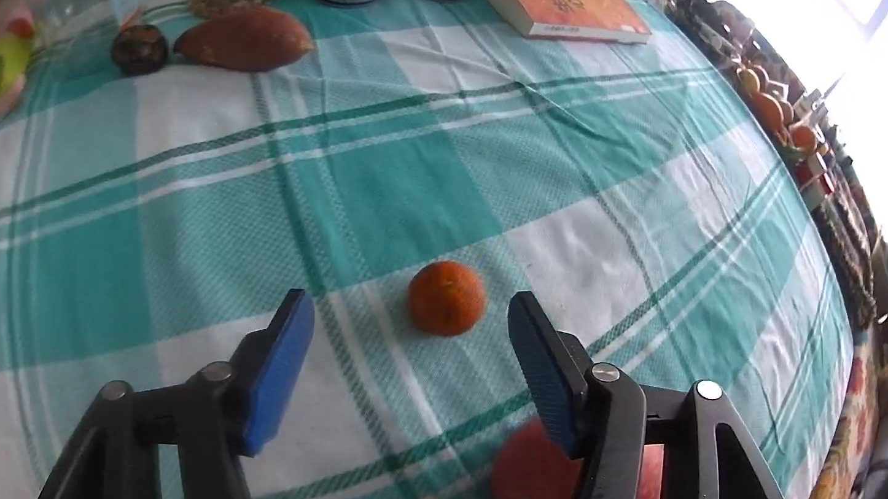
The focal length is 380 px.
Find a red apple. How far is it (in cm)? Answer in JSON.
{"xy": [527, 493], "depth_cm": 9.4}
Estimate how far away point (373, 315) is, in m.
0.16
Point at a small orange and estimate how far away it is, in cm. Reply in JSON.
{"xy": [446, 298], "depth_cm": 14.6}
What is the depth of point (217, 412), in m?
0.06
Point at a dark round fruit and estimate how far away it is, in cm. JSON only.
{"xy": [139, 51], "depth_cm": 18.7}
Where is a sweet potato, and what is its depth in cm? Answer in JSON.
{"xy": [245, 40], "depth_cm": 20.0}
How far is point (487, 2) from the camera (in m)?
0.32
